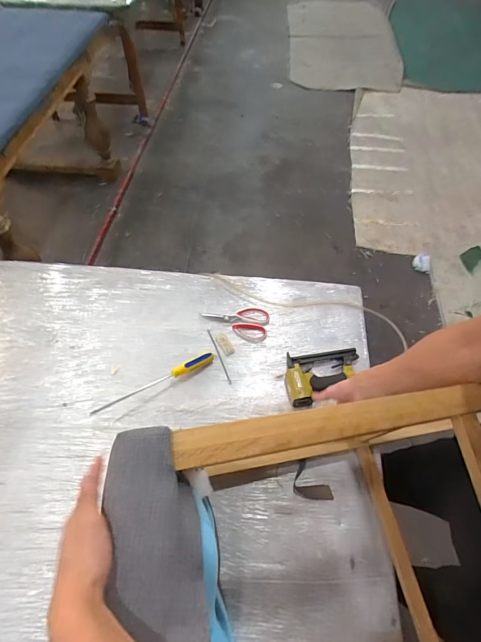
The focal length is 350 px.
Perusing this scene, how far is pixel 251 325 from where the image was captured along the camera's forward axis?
3.124ft

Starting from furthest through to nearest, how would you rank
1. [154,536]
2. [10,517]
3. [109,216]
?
[109,216], [10,517], [154,536]

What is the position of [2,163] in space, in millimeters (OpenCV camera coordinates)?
(-927, -616, 1351)

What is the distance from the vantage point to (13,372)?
2.900 ft

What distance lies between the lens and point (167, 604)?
12.73 inches

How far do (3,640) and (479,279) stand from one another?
222.6 centimetres

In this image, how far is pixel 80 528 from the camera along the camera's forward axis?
0.34 meters

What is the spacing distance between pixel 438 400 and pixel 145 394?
0.64 metres

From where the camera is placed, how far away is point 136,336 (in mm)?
942

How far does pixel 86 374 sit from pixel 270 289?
0.55 m

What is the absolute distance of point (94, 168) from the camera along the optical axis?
2.48 m

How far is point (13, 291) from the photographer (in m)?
1.03

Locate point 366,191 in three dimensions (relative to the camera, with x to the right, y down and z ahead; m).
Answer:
(0.810, -0.830, 2.228)

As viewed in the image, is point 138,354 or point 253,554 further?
point 138,354

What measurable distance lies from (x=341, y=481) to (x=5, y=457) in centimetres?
74.0

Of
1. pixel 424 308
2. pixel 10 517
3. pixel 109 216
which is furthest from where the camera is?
pixel 109 216

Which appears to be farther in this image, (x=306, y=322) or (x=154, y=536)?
(x=306, y=322)

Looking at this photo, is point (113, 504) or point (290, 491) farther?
point (290, 491)

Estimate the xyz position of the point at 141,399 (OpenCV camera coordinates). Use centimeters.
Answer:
(-24.2, 19.1, 84.6)

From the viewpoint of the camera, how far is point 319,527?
0.70 metres

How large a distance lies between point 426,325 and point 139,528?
1.70m

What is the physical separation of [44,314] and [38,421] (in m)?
0.32

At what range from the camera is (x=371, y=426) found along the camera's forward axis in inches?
16.72
